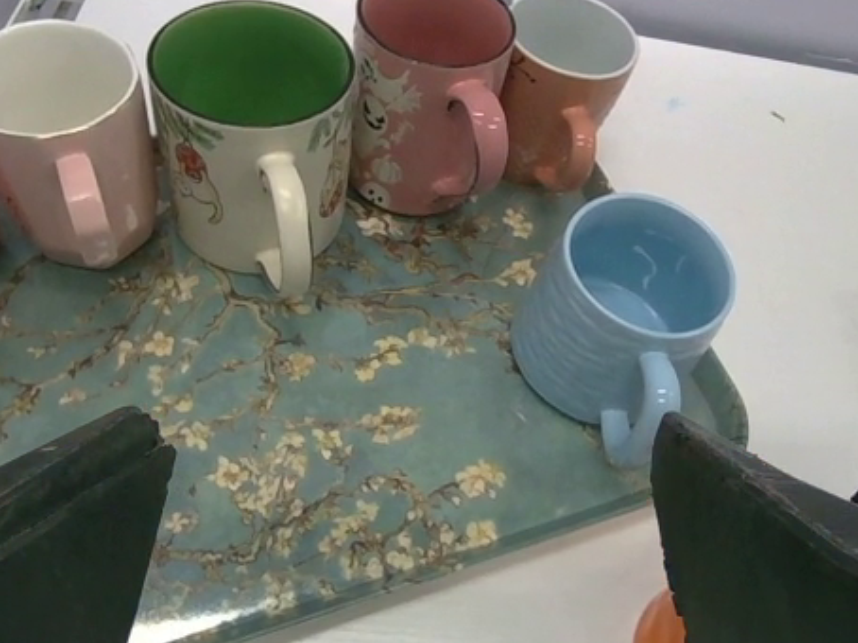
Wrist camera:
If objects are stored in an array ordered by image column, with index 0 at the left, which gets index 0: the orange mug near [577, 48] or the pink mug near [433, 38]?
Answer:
The pink mug
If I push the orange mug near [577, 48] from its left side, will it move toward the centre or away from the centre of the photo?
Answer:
Away from the centre
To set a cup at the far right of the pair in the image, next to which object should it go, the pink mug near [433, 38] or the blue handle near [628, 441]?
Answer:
The blue handle
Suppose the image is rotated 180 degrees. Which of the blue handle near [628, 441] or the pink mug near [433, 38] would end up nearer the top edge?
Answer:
The blue handle
